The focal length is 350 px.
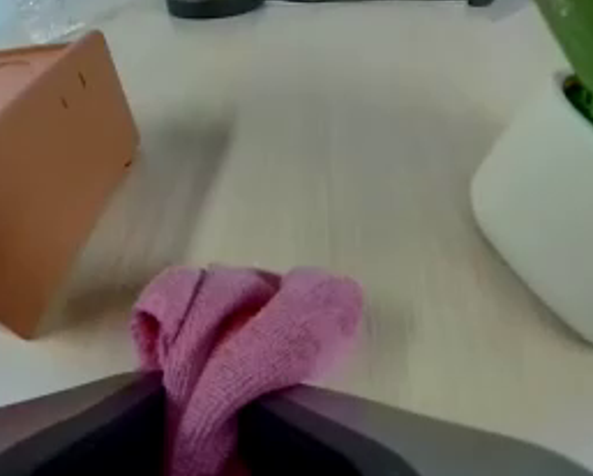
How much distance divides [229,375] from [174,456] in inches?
1.18

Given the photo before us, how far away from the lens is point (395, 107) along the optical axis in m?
0.249

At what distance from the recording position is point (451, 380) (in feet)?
0.456

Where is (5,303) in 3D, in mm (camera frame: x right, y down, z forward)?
(-117, 30, 110)

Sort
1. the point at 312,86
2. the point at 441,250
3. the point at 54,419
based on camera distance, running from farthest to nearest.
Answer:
the point at 312,86 > the point at 441,250 > the point at 54,419

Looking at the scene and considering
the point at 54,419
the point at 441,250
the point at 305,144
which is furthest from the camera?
the point at 305,144

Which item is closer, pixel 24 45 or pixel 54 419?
pixel 54 419

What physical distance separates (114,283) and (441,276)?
157mm

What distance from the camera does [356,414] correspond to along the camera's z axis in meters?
0.084

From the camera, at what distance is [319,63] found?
0.285m

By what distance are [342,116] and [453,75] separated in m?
0.131

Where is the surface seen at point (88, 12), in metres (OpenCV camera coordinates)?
(-0.294, -0.337, 0.389)

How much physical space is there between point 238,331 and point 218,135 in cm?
15.8

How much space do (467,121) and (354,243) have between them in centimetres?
14.8

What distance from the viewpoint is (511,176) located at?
16.3 centimetres

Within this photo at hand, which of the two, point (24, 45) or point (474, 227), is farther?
point (24, 45)

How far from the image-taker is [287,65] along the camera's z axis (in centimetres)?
28.1

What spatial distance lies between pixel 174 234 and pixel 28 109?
92 millimetres

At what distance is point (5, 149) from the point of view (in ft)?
0.328

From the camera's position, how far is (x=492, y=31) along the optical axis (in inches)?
14.32

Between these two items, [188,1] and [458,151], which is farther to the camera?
[188,1]

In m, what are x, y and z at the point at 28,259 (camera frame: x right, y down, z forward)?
(-0.114, 0.012, 0.121)

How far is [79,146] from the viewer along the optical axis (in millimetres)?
145
